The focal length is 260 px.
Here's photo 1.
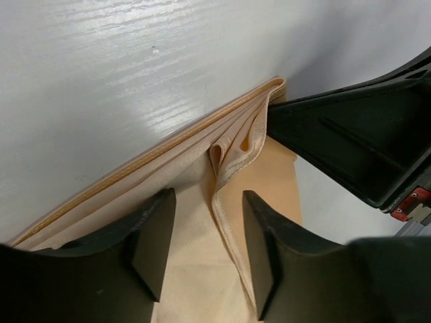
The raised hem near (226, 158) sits 23 mm from the gripper's fingertips.
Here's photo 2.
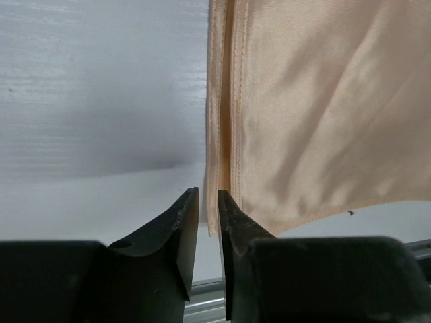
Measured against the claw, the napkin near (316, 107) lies right.
